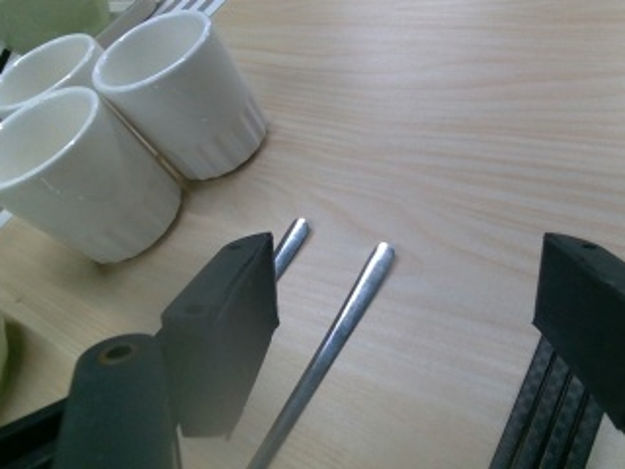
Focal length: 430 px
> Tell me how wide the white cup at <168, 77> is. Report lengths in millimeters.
56 mm.
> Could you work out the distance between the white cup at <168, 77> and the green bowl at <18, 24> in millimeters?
265 mm.
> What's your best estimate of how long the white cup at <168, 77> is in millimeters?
85 mm.
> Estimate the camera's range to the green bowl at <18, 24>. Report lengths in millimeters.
338 mm.
